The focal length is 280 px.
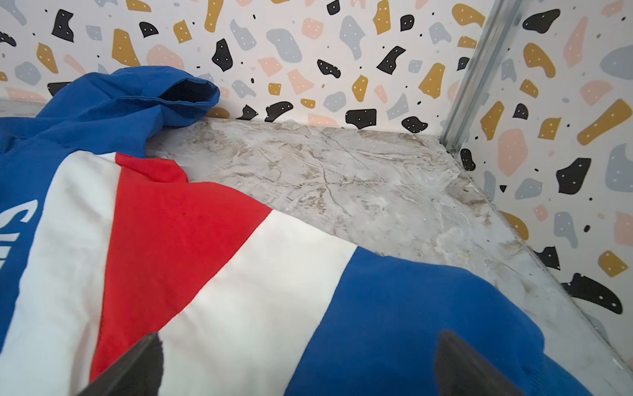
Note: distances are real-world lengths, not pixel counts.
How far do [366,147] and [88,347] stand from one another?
37.4cm

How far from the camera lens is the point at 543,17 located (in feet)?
1.219

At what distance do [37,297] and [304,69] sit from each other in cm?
41.1

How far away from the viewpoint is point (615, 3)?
0.987 feet

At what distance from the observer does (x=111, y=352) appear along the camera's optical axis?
0.463ft

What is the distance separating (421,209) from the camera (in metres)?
0.332

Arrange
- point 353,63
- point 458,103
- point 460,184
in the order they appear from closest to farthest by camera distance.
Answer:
point 460,184, point 353,63, point 458,103

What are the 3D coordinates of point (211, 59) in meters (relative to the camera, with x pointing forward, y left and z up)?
(0.426, 0.168, 0.207)

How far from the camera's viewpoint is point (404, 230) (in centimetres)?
30.2

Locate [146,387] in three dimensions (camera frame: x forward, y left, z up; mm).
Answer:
(84, 52, -54)

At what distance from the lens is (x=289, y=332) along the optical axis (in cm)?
17.5

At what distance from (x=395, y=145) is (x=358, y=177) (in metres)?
0.117

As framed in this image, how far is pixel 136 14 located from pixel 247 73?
0.172m

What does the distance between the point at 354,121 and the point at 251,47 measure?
0.211 m

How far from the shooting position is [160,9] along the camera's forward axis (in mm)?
381

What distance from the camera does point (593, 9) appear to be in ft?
1.050

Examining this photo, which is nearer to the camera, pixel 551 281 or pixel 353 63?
pixel 551 281

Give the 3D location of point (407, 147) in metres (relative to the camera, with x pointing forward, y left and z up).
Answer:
(0.443, -0.142, 0.075)

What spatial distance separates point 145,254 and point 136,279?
1.9cm

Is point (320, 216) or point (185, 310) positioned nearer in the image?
point (185, 310)

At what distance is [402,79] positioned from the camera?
0.467 metres

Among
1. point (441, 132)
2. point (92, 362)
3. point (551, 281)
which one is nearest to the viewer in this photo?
point (92, 362)

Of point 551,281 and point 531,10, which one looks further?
point 531,10
